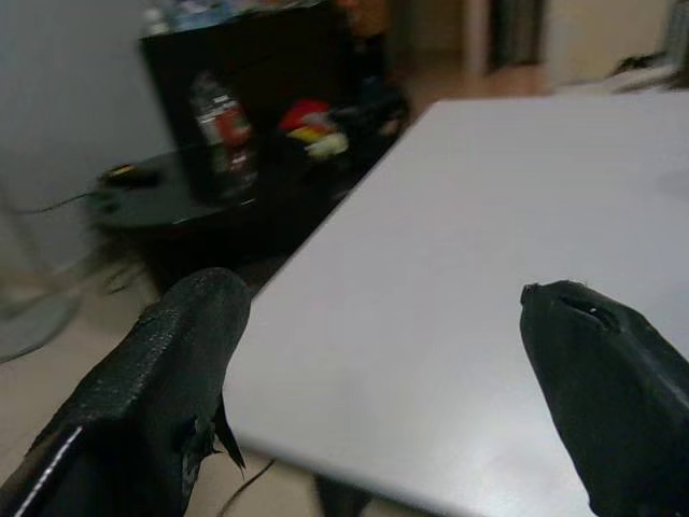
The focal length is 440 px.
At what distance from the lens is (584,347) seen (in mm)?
76

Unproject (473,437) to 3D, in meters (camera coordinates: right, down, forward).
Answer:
(0.061, 0.087, 0.211)

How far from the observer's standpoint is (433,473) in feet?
0.659

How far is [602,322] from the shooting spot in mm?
74

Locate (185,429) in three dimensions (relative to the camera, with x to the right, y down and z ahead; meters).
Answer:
(-0.025, 0.027, 0.068)

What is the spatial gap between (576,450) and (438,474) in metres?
0.137

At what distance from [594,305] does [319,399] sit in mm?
187

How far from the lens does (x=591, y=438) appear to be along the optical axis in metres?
0.074

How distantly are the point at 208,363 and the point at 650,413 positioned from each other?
7.0 cm

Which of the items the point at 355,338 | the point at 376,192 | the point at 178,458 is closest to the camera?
the point at 178,458

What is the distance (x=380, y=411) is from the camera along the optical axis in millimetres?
230

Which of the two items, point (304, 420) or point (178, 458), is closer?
point (178, 458)

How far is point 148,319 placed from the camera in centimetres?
7.3

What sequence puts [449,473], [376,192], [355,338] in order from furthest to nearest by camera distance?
1. [376,192]
2. [355,338]
3. [449,473]

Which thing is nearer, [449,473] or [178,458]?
[178,458]

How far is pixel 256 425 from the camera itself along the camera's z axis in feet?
0.773

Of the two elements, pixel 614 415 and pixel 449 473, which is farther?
pixel 449 473

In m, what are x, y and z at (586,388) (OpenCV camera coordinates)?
(0.042, 0.023, 0.076)

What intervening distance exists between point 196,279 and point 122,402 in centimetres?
3.4

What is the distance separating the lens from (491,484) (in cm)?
19.2

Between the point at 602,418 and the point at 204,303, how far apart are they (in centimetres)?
7.1

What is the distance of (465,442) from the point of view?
0.688 ft

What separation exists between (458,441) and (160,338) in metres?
0.182
